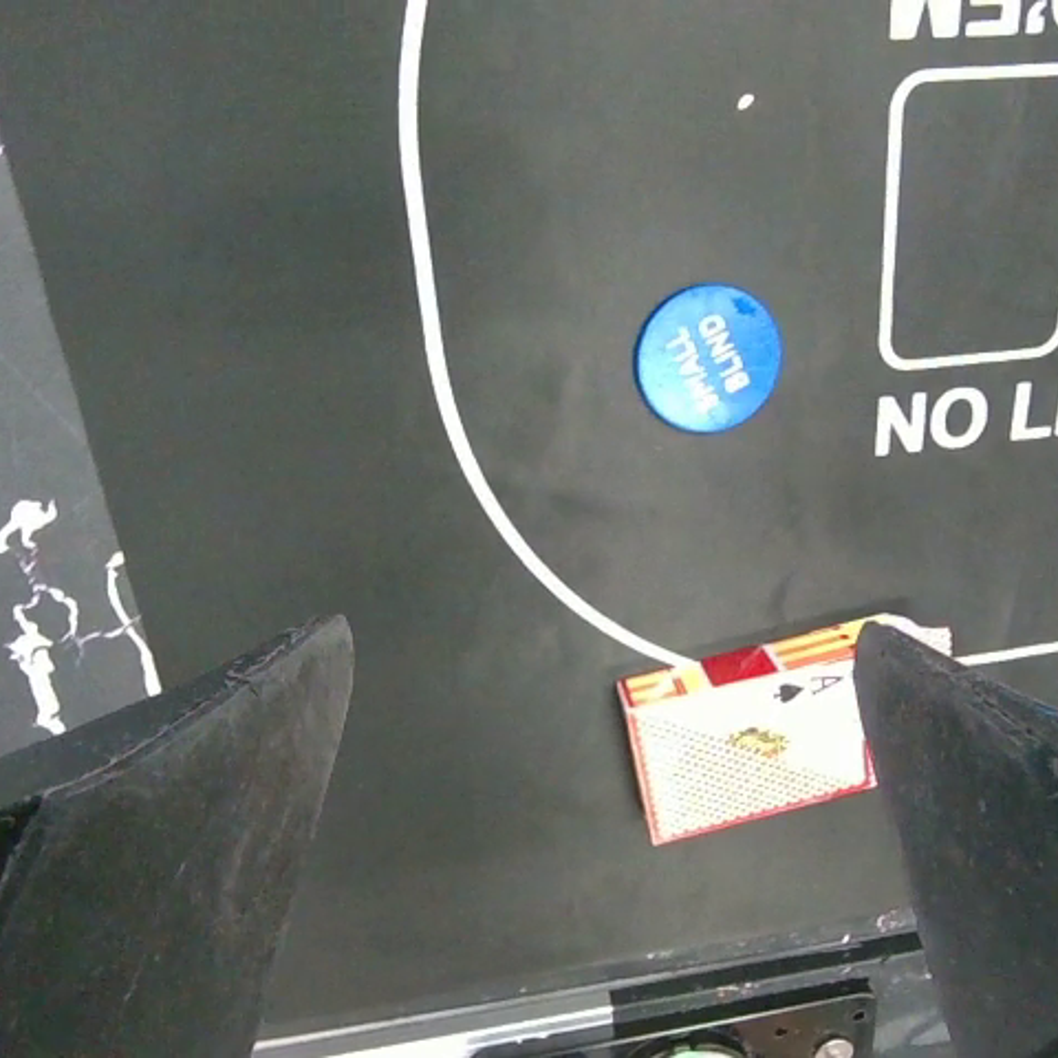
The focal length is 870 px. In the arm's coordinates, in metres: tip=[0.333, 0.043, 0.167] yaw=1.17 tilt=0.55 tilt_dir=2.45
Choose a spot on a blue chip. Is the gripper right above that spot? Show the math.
Blue chip: at (708, 347)
Going straight down, the gripper lands at: (525, 436)
Error right in the image ≈ 0.060 m
Error up in the image ≈ 0.030 m
Image right, in the arm's axes = (cos(yaw), sin(yaw)) = (cos(1.17), sin(1.17)) = (0.390, 0.921)
Image up, in the arm's axes = (-sin(yaw), cos(yaw)) = (-0.921, 0.390)
Move = error right × image right + error up × image up = 0.060 × (0.390, 0.921) + 0.030 × (-0.921, 0.390) = (-0.004, 0.067) m
Goal = tip + move = (0.333, 0.043) + (-0.004, 0.067) = (0.329, 0.110) m
Length of the move = √((-0.004)² + 0.067²) = 0.067 m
Lined up (within 0.02 m)? 0.067 ≥ 0.02, so no
